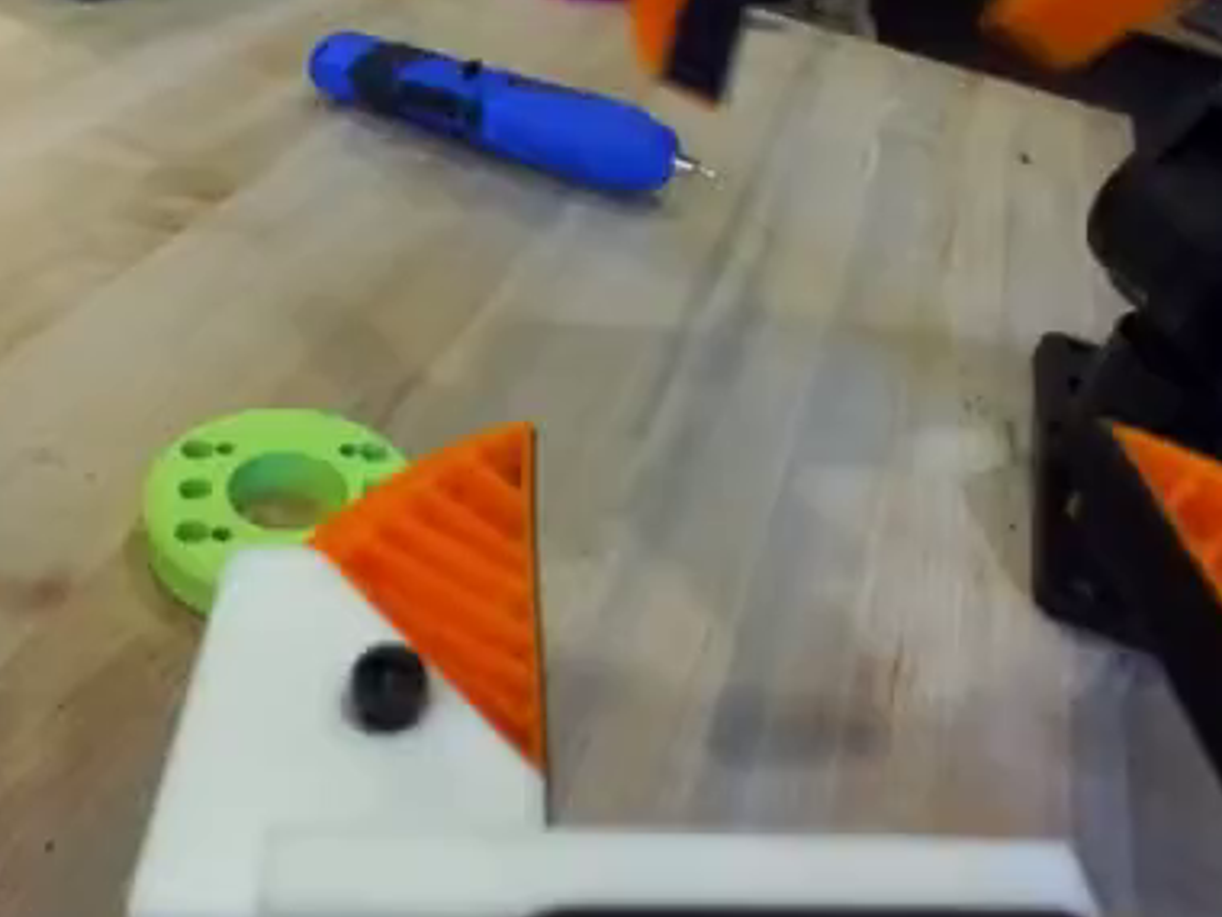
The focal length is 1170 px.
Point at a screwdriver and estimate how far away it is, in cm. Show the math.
Position in the image: (500, 111)
Edge pixels: (314, 49), (677, 170)
Span in the image = √((677 − 314)² + (170 − 49)²) = 383 px
Physical span ≈ 20.8 cm
Depth = focal length × physical span ÷ span in the image = 1170 × 20.8 ÷ 383 = 63.5 cm
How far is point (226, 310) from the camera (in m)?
0.482
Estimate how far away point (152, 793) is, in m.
0.306
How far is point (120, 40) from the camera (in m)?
0.671
